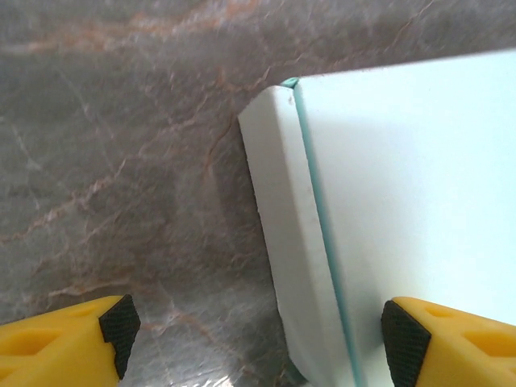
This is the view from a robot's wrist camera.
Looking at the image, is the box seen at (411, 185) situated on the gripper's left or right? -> Right
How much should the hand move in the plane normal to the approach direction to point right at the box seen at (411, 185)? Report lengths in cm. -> 5.0cm to the right, 3.0cm up
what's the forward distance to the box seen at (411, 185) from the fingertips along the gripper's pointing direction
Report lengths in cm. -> About 2.5cm
